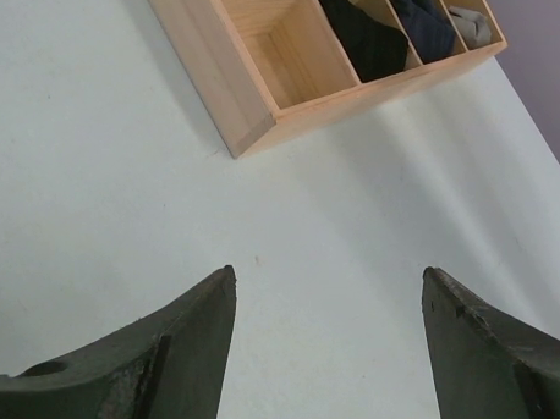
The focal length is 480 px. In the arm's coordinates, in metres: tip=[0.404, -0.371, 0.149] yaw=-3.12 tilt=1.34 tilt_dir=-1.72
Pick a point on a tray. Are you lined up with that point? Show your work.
Tray: at (257, 111)
Where the gripper would land, going straight down: (185, 330)
Error right in the image ≈ 0.012 m
Error up in the image ≈ 0.117 m
Image right, in the arm's axes = (cos(yaw), sin(yaw)) = (cos(-3.12), sin(-3.12)) = (-1.000, -0.022)
Image up, in the arm's axes = (-sin(yaw), cos(yaw)) = (0.022, -1.000)
Move = error right · image right + error up · image up = 0.012 · (-1.000, -0.022) + 0.117 · (0.022, -1.000) = (-0.009, -0.117) m
Target = tip + move = (0.404, -0.371) + (-0.009, -0.117) = (0.395, -0.488) m
Distance to move = √((-0.009)² + (-0.117)²) = 0.117 m
Lined up (within 0.02 m)? 0.117 ≥ 0.02, so no
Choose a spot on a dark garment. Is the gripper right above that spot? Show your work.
Dark garment: at (366, 31)
Where the gripper would land, going straight down: (185, 330)
Error right in the image ≈ 0.088 m
Error up in the image ≈ 0.212 m
Image right, in the arm's axes = (cos(yaw), sin(yaw)) = (cos(-3.12), sin(-3.12)) = (-1.000, -0.022)
Image up, in the arm's axes = (-sin(yaw), cos(yaw)) = (0.022, -1.000)
Move = error right · image right + error up · image up = 0.088 · (-1.000, -0.022) + 0.212 · (0.022, -1.000) = (-0.083, -0.214) m
Target = tip + move = (0.404, -0.371) + (-0.083, -0.214) = (0.321, -0.585) m
Distance to move = √((-0.083)² + (-0.214)²) = 0.230 m
Lined up (within 0.02 m)? 0.230 ≥ 0.02, so no
